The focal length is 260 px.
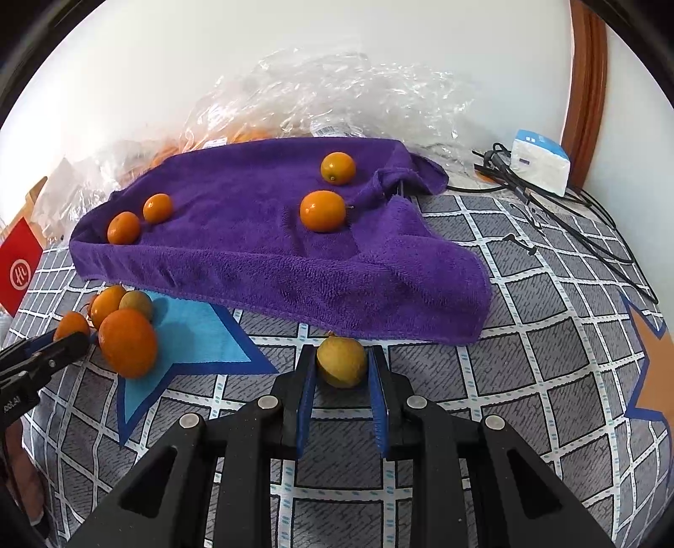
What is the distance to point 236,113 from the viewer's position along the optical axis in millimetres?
317

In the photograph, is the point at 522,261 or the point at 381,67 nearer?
the point at 522,261

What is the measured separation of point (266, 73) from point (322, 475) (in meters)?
0.46

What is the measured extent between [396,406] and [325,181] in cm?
21.9

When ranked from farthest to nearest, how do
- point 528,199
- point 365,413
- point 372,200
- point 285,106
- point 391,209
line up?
1. point 285,106
2. point 528,199
3. point 372,200
4. point 391,209
5. point 365,413

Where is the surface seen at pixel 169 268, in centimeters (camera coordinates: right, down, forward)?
(-11.1, -1.2, 14.1)

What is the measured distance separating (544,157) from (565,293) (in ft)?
0.75

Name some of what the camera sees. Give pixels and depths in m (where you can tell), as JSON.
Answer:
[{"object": "small yellow-green fruit", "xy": [341, 362], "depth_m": 0.106}, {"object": "purple towel", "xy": [269, 261], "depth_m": 0.124}, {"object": "red card", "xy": [18, 269]}]

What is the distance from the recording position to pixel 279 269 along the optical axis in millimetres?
123

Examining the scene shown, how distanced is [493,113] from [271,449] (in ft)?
1.71

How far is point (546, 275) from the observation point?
0.459ft

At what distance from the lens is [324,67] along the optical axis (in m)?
0.29

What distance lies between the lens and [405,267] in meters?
0.12

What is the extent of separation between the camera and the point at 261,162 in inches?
10.94

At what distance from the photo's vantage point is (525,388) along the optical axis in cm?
10.2

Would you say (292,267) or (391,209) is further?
(391,209)

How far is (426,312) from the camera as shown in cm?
12.3

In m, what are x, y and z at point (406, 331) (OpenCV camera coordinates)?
(0.033, 0.023, 0.130)
